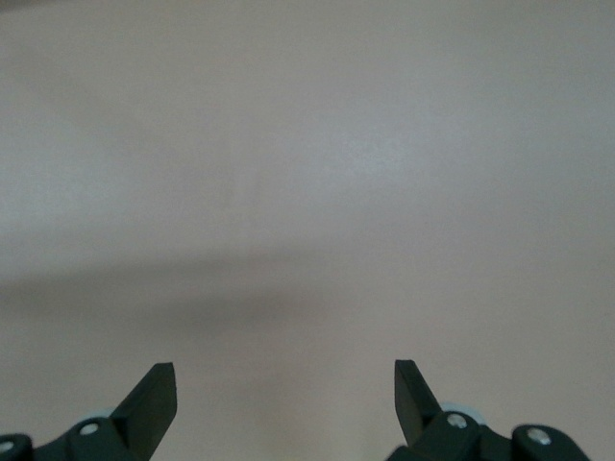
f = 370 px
### How far away does the spot at pixel 458,249 sit from the point where this was shot?
635 mm

### Taking depth into account, what's the distance between the spot at pixel 231,76 and the spot at pixel 410,265?
442 mm

### how far between the spot at pixel 122,279 and the spot at pixel 419,170
553 mm

### More than 200 mm between the camera and the spot at pixel 231,76? Reply YES or NO.
YES

### What depth would a depth sensor at the camera report for the spot at pixel 89,266?
661 mm

### distance camera the spot at pixel 455,389
661 mm

